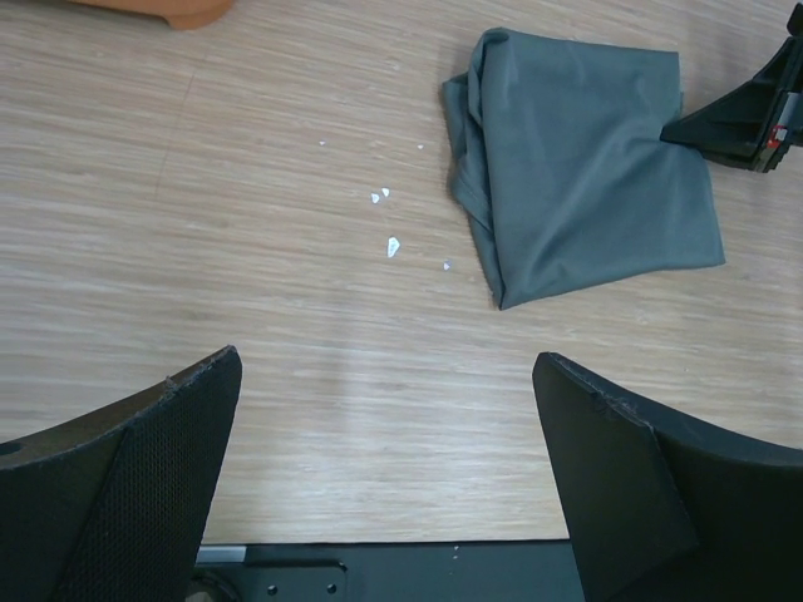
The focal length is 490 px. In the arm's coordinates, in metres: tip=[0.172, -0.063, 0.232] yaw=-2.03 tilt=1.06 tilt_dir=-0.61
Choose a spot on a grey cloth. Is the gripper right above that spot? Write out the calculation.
Grey cloth: pixel (575, 197)
Where the gripper would land: (314, 377)
Offset right in the image ≈ 0.203 m
Offset up in the image ≈ 0.145 m
Image right, in the arm's axes = (cos(yaw), sin(yaw)) = (cos(-2.03), sin(-2.03)) = (-0.443, -0.896)
Image up, in the arm's axes = (-sin(yaw), cos(yaw)) = (0.896, -0.443)
Move = offset right · image right + offset up · image up = 0.203 · (-0.443, -0.896) + 0.145 · (0.896, -0.443) = (0.040, -0.246) m
New position = tip + move = (0.172, -0.063) + (0.040, -0.246) = (0.212, -0.309) m
Length of the move = √(0.040² + (-0.246)²) = 0.249 m
Lined up (within 0.02 m)? 0.249 ≥ 0.02, so no
